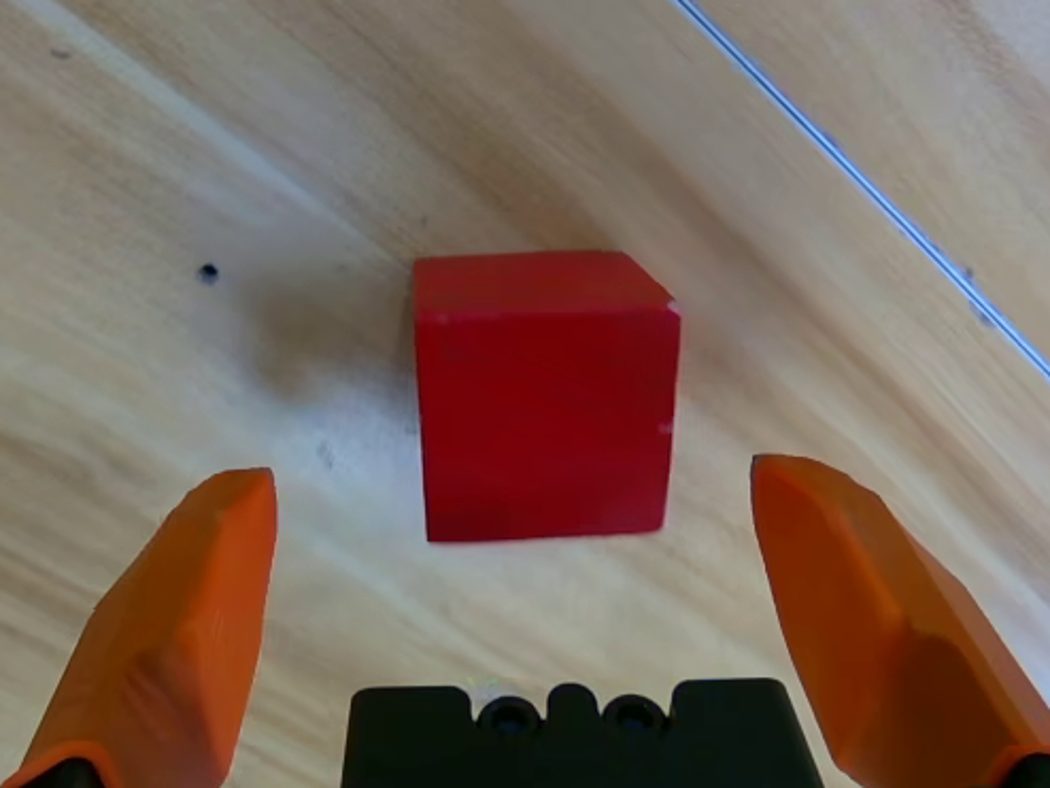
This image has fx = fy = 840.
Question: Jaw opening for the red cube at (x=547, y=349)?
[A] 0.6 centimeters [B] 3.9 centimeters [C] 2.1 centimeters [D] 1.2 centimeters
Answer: B

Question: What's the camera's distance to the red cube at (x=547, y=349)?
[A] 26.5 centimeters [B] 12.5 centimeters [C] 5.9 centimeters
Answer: B

